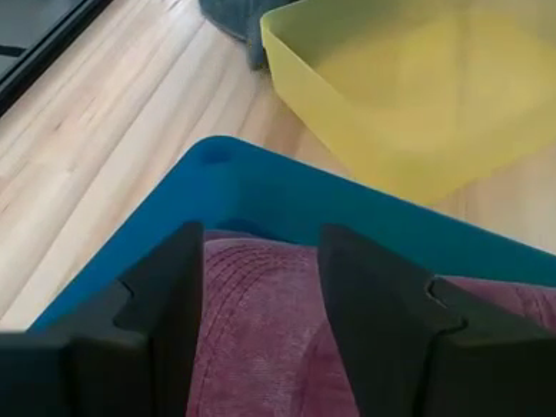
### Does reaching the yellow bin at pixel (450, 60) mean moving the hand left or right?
Right, I think.

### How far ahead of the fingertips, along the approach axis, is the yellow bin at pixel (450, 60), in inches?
Estimated 13.3 in.

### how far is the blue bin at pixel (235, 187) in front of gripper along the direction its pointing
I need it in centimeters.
Looks like 18.6 cm.

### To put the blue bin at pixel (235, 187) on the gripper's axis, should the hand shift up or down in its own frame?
It's down in the gripper's frame.

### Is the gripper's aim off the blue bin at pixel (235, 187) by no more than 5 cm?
No

